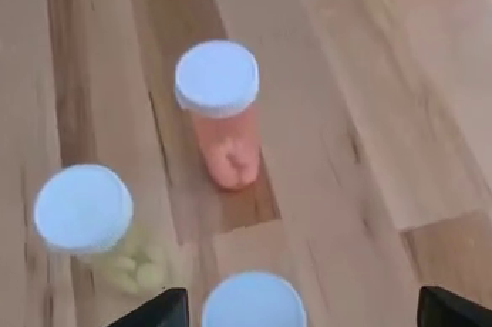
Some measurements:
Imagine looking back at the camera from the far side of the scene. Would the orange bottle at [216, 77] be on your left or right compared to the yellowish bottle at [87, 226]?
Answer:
left
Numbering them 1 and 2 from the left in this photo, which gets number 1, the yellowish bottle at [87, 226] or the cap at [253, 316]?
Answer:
the yellowish bottle
